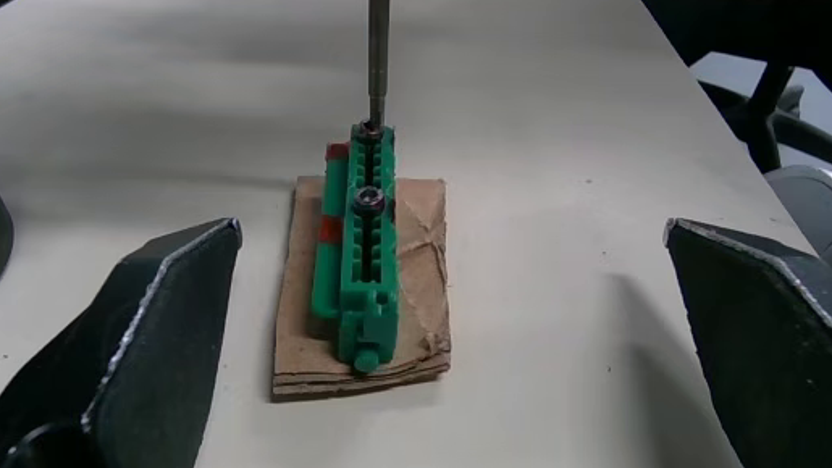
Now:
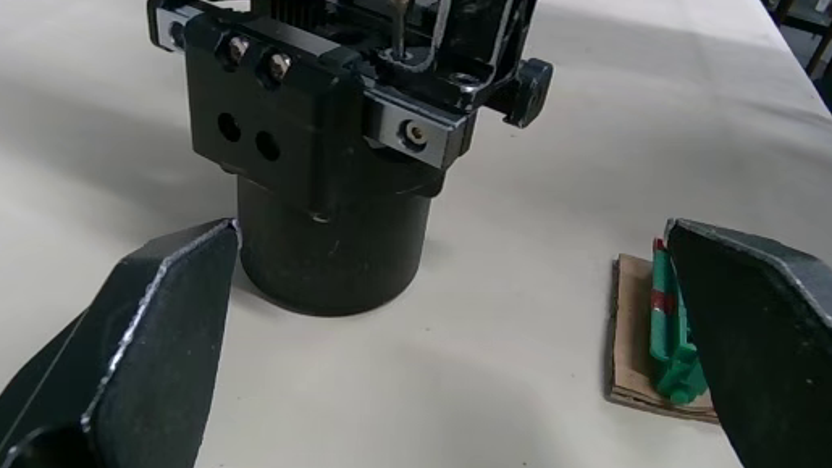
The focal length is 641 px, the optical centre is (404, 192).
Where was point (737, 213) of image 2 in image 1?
[481, 81]
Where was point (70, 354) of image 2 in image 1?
on the gripper
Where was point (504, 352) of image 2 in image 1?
hidden
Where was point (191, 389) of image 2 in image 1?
on the gripper
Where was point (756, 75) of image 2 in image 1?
out of view
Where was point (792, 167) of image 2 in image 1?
[552, 9]
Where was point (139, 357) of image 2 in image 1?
on the gripper
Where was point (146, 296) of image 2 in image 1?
on the gripper
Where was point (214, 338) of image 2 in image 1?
on the gripper
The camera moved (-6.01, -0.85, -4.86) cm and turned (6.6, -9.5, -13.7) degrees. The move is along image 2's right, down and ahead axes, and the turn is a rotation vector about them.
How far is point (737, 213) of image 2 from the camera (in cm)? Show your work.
In image 1: (481, 81)
Lens distortion: small
Without the rotation = (481, 81) rotated by (-6.6, 9.5, 13.7) degrees = (606, 187)
Shift in x = 606 - 737 = -131 px
Pixels from centre = 606 - 404 = 202 px
Depth = (focal length * move right - pixels from centre * move ahead) / shift = (641 * (-6.01) - 202 * (-4.86)) / (-131) = (-3852.41 - (-981.72)) / (-131) = -2870.69 / (-131) = 21.9 cm
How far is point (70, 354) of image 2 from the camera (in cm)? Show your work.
In image 1: it moves with the camera, so can't triangulate
Depth by eye: about 6.4 cm
